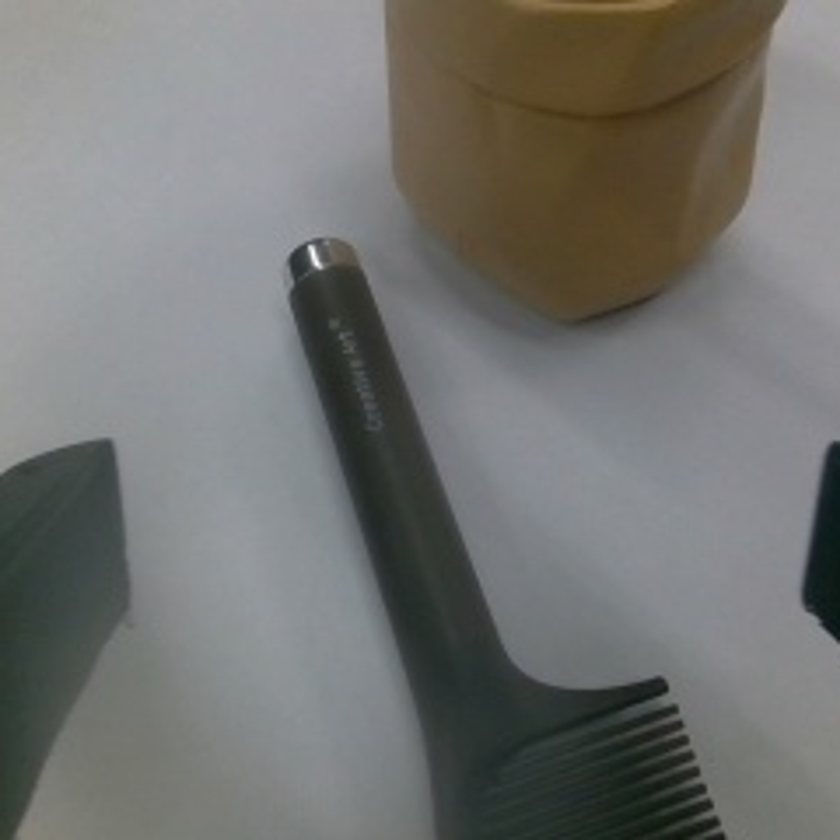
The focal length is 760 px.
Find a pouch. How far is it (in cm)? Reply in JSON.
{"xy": [575, 148], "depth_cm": 13.8}
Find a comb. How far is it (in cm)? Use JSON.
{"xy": [428, 544], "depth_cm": 14.8}
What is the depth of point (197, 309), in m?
0.195
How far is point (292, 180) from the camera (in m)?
0.212
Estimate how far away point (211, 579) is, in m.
0.161
